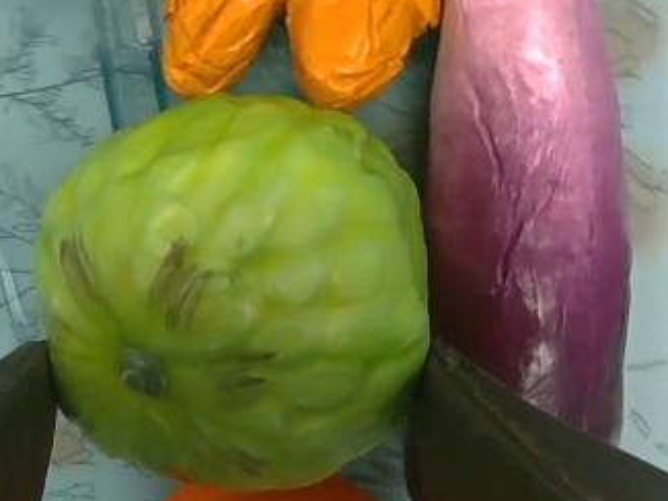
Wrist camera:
Q: Before the grasp: does the green fruit at pixel <231, 267> fit within a 3 centimetres grip aperture? Yes or no?
A: No.
Q: When you look at this photo, can you tell me which of the two, the eggplant at pixel <527, 216> or the green fruit at pixel <231, 267>, is positioned farther away from the camera that took it?
A: The eggplant.
